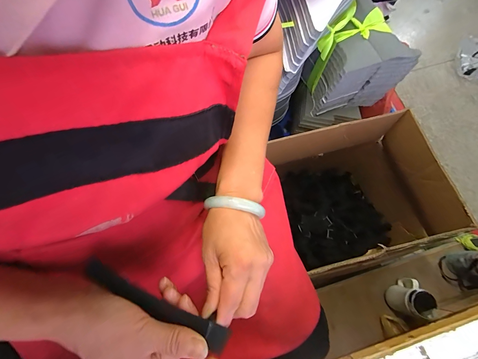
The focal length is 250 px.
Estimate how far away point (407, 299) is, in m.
0.74
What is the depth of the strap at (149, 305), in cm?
22.1
